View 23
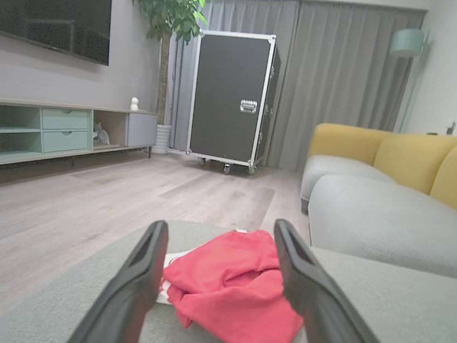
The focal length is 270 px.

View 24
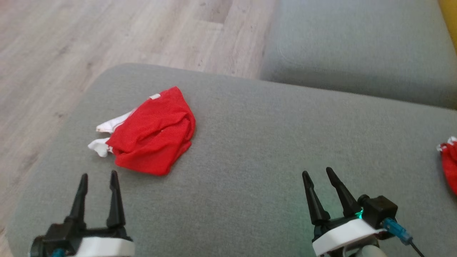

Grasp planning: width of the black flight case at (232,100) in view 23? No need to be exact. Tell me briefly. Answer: Maybe 0.7 m.
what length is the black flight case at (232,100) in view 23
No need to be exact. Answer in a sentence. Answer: That's around 1.2 m.
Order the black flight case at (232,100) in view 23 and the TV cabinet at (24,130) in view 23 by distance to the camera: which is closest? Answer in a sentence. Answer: It's the TV cabinet.
